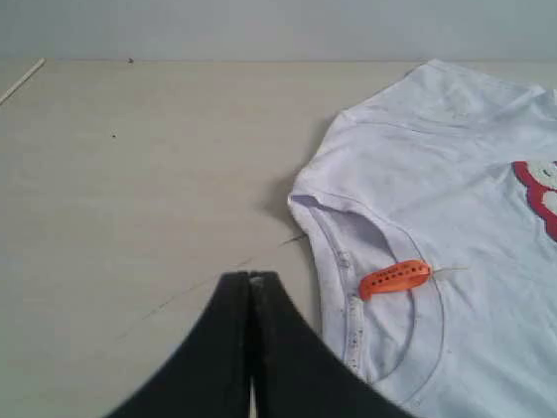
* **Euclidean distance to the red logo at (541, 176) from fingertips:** 15.7 in
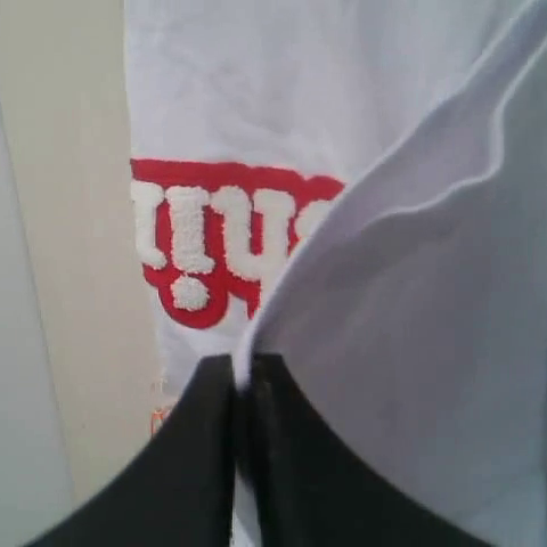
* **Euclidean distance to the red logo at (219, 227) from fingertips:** 6.1 in
